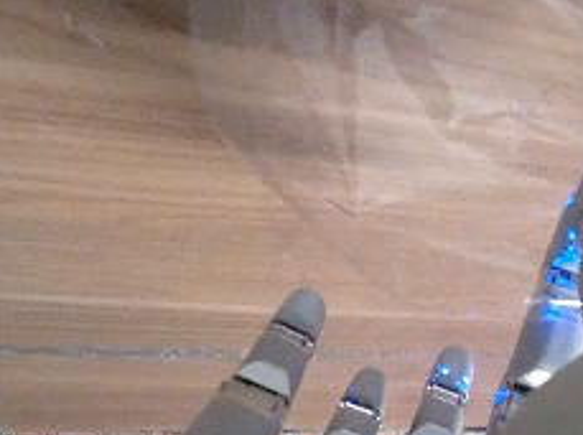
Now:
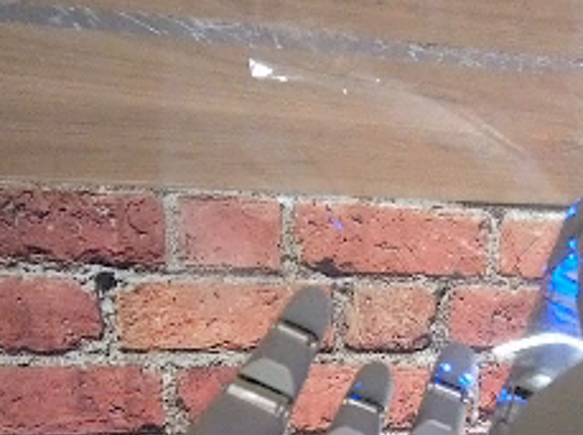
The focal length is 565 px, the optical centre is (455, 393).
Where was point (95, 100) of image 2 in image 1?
[168, 386]
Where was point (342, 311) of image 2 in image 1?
out of view
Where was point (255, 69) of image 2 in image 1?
hidden
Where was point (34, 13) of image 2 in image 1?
[148, 350]
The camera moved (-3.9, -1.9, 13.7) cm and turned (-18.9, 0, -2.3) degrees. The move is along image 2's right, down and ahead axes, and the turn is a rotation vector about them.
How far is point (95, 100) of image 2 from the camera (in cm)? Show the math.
Same point in image 1: (168, 386)
Lens distortion: small, but non-square pixels can throw off triangulation
Depth by eye ≈ 32.2 cm
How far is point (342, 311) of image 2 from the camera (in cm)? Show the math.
Same point in image 1: out of view, so can't triangulate
Depth by eye ≈ 53.8 cm
